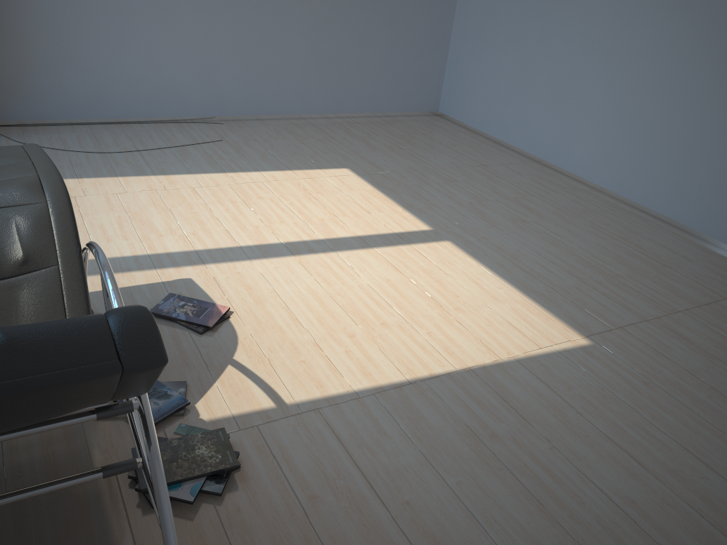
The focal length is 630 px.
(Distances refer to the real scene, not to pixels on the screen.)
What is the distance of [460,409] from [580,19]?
400 cm

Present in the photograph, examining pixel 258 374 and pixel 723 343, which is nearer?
pixel 258 374

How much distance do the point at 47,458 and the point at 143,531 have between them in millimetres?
465

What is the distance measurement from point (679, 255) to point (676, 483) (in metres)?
2.32

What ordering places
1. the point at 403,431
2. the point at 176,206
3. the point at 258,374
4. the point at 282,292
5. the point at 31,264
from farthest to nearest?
the point at 176,206, the point at 282,292, the point at 258,374, the point at 403,431, the point at 31,264

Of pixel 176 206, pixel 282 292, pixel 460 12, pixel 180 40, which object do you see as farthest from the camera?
pixel 460 12

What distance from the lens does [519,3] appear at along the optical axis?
5.75m

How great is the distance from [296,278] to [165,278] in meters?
0.67

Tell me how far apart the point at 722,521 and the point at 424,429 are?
1063mm

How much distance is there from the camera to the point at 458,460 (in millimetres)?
2281

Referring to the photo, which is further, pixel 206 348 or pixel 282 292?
pixel 282 292

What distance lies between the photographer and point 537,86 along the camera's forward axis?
224 inches

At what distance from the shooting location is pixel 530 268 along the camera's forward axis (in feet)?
12.4

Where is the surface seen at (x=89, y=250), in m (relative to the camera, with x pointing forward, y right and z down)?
(2.25, -0.98, -0.08)

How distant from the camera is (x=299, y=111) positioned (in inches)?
244

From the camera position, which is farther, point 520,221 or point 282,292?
point 520,221

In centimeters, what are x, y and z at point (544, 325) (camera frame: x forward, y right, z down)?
(321, 92, 27)

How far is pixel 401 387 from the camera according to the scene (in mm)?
2624

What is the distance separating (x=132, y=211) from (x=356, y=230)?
4.54 feet

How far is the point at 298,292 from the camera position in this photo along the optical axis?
10.5 feet

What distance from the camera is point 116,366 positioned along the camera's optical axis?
3.64 feet

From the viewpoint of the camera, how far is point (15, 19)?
15.5ft

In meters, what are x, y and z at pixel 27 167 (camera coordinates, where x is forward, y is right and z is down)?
(2.41, -1.28, -0.40)
